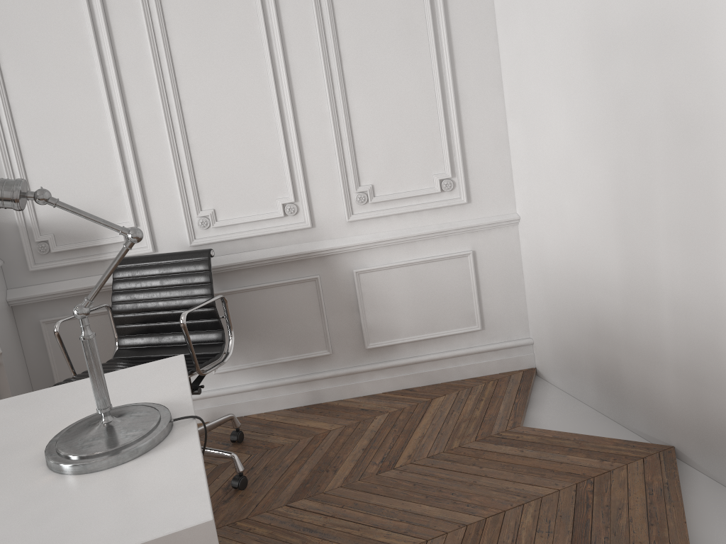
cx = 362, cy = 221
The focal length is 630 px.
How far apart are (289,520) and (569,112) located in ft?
6.21

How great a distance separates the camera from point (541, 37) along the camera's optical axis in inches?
103

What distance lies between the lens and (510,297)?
3127mm

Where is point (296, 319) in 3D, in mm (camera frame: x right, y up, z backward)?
(-329, -484, -3074)

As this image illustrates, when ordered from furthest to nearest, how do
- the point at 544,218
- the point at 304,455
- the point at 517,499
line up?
the point at 544,218 > the point at 304,455 > the point at 517,499

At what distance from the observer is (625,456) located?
232cm

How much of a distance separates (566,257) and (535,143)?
0.52 m

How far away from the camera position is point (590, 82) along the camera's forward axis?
2386mm

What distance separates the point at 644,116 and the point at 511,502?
141cm

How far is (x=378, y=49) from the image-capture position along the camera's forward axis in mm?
2894

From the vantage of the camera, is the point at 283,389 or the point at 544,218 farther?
the point at 283,389

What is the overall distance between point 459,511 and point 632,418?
873 mm

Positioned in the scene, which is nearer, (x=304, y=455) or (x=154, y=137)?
(x=304, y=455)

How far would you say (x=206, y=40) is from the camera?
2.84 meters

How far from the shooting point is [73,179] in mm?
2908

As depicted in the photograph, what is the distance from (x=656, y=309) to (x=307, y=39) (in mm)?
1852

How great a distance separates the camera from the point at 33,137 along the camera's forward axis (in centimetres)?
287

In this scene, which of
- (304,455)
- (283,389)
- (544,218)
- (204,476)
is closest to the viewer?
(204,476)

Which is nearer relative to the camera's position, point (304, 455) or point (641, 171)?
point (641, 171)

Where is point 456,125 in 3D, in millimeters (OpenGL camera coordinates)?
(443, 454, -2954)

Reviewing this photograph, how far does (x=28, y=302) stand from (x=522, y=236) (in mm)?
2373

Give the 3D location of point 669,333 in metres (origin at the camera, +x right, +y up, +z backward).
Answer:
(1.10, -0.40, -2.25)

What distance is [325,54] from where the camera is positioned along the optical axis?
113 inches
